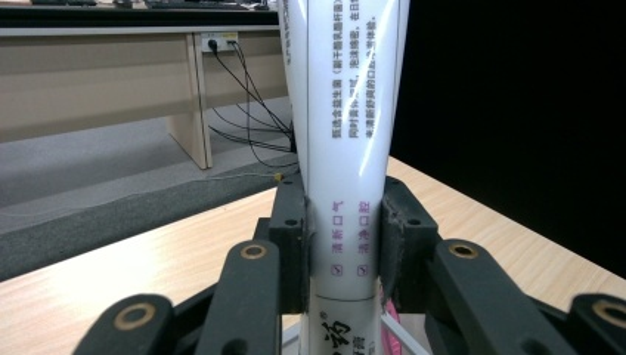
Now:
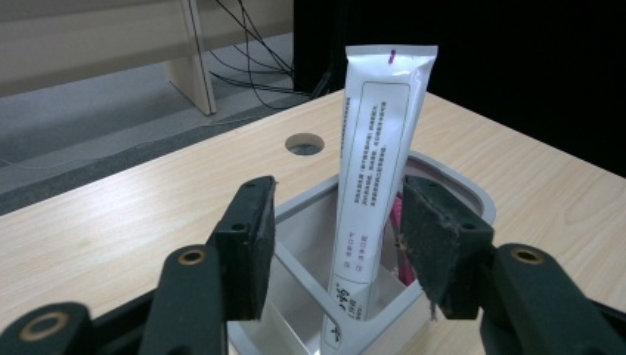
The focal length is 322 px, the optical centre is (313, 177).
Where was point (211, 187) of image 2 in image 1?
[194, 274]
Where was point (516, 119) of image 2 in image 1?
[510, 195]
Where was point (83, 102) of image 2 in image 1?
[80, 149]
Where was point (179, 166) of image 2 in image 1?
[162, 246]
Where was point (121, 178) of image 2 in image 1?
[97, 258]
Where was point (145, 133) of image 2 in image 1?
[138, 184]
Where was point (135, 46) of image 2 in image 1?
[139, 101]
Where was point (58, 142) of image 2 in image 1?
[47, 189]
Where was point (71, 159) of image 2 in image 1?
[57, 207]
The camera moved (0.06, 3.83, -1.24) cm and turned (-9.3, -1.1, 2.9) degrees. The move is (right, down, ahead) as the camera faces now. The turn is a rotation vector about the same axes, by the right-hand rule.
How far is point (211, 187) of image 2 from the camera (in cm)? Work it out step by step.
In image 1: (194, 274)
Lens distortion: small
Without the rotation = (194, 274) rotated by (9.3, 1.1, -2.9) degrees = (209, 224)
Shift in y = 224 - 187 = 37 px
Pixels from centre = 224 - 177 = 47 px
Depth = (focal length * move down - pixels from centre * move ahead) / shift = (322 * 3.83 - 47 * (-1.24)) / 37 = (1233.26 - (-58.28)) / 37 = 1291.54 / 37 = 34.9 cm
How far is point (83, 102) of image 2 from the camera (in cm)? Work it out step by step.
In image 1: (80, 149)
Lens distortion: small
Without the rotation = (80, 149) rotated by (9.3, 1.1, -2.9) degrees = (81, 108)
Shift in y = 108 - 102 = 6 px, too small to triangulate
Estimated depth ~ 167.8 cm
